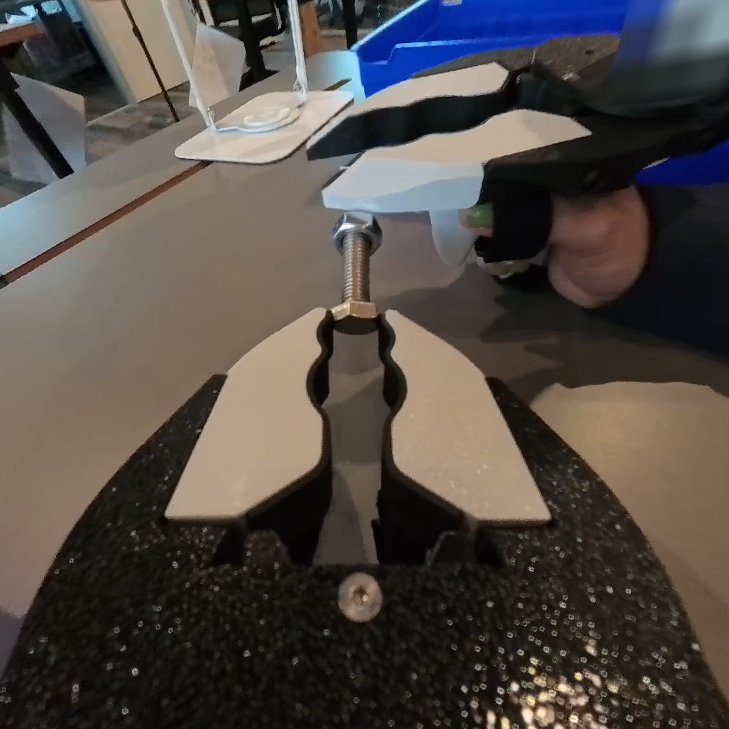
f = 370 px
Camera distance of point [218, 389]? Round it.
about 0.09 m
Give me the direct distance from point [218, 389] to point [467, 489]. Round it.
about 0.06 m
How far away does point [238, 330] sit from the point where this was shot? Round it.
about 0.24 m
